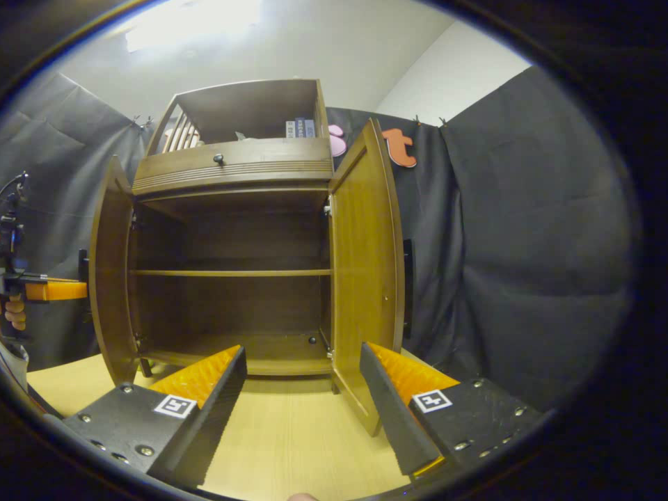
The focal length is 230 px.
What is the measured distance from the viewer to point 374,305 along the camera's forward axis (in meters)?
0.28

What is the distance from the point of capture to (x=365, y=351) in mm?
146

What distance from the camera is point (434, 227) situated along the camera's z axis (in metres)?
0.96

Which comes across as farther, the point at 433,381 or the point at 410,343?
the point at 410,343

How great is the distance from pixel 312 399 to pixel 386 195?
22.98 inches

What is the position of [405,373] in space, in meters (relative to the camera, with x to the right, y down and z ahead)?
(0.046, 0.081, 0.109)

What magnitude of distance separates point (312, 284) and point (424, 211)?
0.64m

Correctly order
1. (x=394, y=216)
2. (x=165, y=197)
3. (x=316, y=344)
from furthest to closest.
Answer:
(x=316, y=344), (x=165, y=197), (x=394, y=216)

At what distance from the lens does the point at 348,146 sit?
3.236 feet

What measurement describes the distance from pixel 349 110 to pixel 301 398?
1.49 metres

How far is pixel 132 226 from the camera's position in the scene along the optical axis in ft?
1.35

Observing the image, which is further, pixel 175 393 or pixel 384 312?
pixel 384 312

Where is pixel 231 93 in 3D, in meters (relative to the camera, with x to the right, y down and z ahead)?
(-0.347, -0.676, 0.567)

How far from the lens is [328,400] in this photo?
1.550 feet

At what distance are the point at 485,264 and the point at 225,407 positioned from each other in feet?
3.45

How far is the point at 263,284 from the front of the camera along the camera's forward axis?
0.78 metres

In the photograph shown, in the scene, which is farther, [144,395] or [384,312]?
[384,312]

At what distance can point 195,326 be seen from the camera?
2.344 ft

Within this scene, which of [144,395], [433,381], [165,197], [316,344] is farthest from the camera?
[316,344]

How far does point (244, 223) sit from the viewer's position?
0.75 m

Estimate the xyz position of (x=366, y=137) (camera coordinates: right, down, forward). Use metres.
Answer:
(0.052, -0.181, 0.278)

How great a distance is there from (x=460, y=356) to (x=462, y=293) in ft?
1.14

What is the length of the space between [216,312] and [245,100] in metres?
0.95
